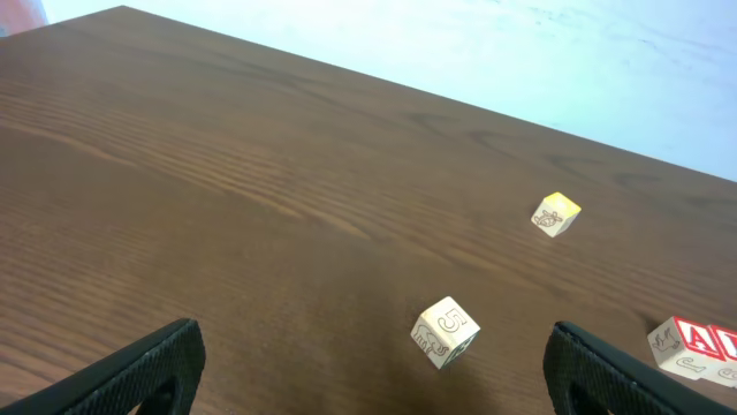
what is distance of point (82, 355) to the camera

21.2 centimetres or so.

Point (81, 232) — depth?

About 27.2 centimetres.

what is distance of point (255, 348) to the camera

Its depth is about 23.6 centimetres.

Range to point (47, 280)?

I'd say 24.1 centimetres.

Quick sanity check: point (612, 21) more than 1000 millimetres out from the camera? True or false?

false

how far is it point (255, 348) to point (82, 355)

Best guess: 9.5 centimetres.

